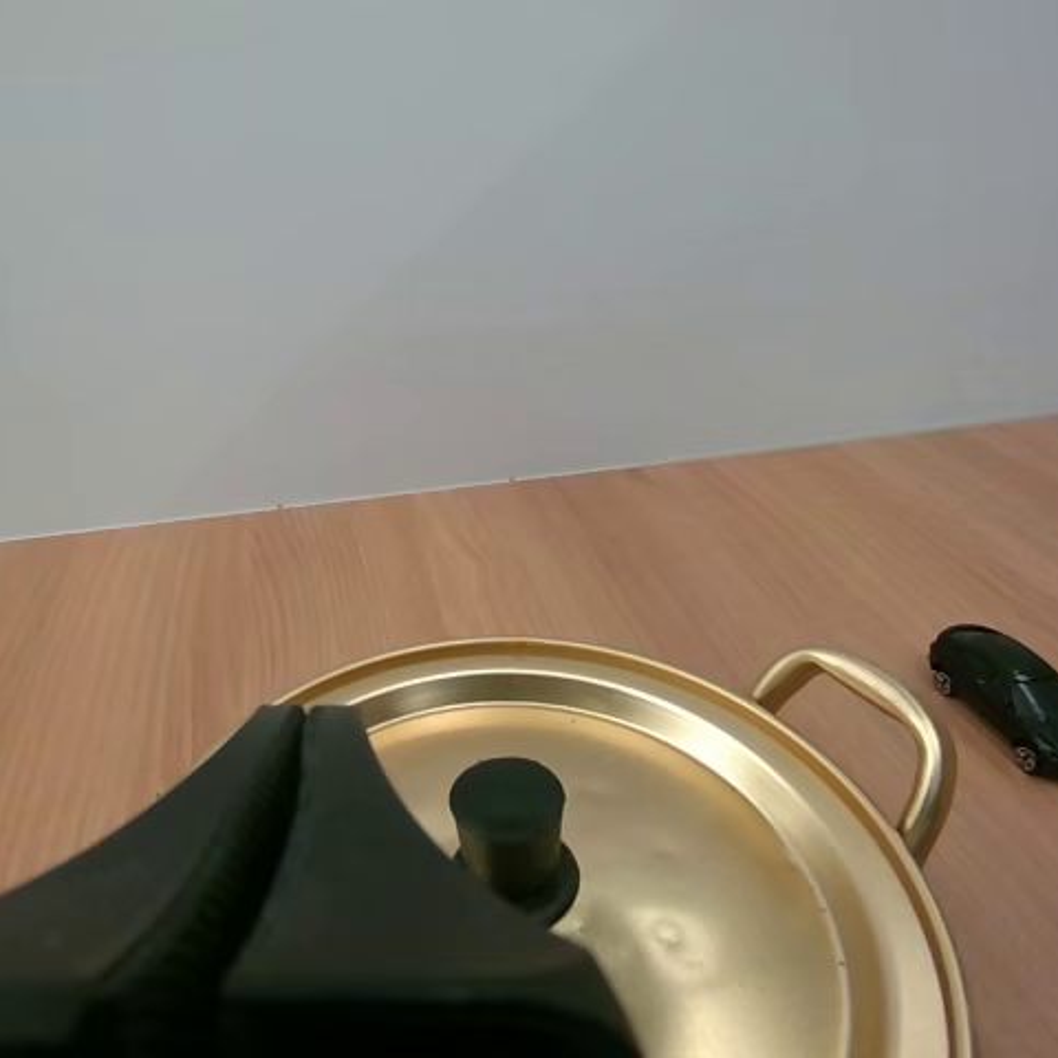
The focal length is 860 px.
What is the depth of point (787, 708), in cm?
32.5
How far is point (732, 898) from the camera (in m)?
0.189
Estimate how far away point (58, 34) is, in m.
0.367
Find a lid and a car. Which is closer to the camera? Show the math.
Lid: pixel (754, 913), depth ≈ 18.4 cm
Car: pixel (981, 666), depth ≈ 30.9 cm
Depths: 18.4 < 30.9
Answer: lid
